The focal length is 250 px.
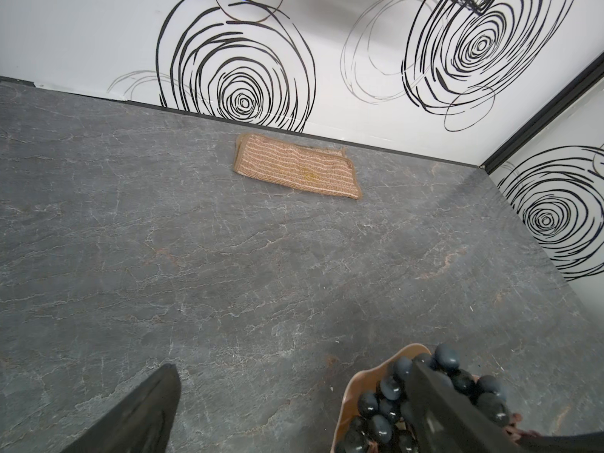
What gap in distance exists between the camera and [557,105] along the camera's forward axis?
666mm

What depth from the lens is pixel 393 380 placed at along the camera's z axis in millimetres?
221

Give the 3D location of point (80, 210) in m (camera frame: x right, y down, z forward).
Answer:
(-0.289, -0.020, 0.322)

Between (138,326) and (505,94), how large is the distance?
0.874m

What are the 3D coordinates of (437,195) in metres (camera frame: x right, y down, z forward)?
(0.324, -0.068, 0.620)

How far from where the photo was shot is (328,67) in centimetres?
52.5

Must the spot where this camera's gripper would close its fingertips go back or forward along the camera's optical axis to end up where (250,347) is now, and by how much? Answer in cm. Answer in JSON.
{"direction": "forward", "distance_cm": 20.7}

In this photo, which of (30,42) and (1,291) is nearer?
(1,291)

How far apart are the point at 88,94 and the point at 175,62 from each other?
0.173 meters

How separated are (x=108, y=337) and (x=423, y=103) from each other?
2.382 ft

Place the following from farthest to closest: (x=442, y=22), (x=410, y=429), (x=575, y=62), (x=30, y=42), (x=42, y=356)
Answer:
1. (x=575, y=62)
2. (x=442, y=22)
3. (x=30, y=42)
4. (x=42, y=356)
5. (x=410, y=429)

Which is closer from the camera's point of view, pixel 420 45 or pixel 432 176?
pixel 420 45

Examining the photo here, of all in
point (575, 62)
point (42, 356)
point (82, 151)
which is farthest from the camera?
point (575, 62)

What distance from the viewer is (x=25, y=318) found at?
24.6 centimetres

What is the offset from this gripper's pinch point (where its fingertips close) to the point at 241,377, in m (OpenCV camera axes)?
(-0.065, 0.107, 0.187)

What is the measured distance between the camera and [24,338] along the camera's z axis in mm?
237

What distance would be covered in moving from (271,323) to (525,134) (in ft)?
2.798

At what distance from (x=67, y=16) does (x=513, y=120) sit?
0.996 meters

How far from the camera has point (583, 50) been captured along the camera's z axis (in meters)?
0.584

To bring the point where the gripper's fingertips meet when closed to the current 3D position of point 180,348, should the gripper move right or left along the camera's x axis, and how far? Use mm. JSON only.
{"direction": "left", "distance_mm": 132}

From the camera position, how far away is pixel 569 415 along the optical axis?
1.301ft

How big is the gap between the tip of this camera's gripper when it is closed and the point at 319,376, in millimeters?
247

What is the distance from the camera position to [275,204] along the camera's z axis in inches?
17.20

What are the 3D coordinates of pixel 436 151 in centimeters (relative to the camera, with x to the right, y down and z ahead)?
(38.6, -19.9, 74.3)

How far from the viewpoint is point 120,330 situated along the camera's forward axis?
0.872 ft

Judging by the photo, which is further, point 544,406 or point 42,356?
point 544,406

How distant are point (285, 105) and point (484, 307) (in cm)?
54.3
